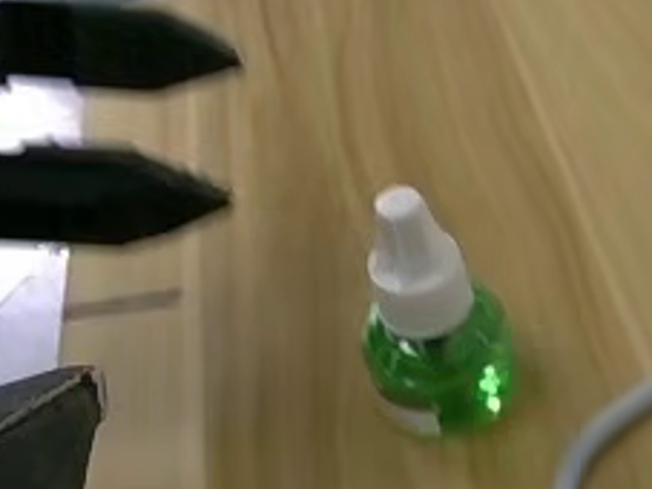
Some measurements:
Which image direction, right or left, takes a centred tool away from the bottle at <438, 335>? left
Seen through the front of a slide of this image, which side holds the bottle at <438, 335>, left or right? right
